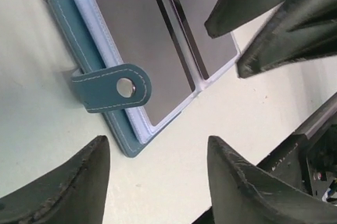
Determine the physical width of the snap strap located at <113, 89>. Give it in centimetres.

It measures about 2.2 cm.

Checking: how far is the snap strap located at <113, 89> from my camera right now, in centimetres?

The snap strap located at <113, 89> sits about 16.2 cm away.

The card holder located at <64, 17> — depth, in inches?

It's roughly 6.9 in from the lens.

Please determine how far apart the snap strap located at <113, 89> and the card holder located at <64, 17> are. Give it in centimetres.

I get 4.9 cm.

